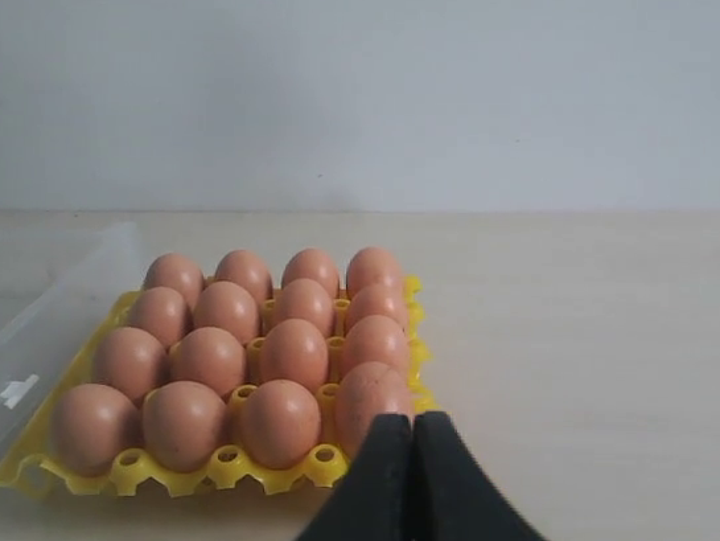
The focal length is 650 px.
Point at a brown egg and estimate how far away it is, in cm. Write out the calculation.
Position in the image: (185, 417)
Endpoints: (184, 381), (184, 471)
Size in the image = 471 - 381 = 90 px
Actual size ~ 4.5 cm
Depth = focal length * actual size / size in the image = 650 * 4.5 / 90 = 32.5 cm
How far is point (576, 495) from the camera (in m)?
0.36
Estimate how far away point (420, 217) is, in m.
0.70
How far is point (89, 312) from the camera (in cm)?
46.6
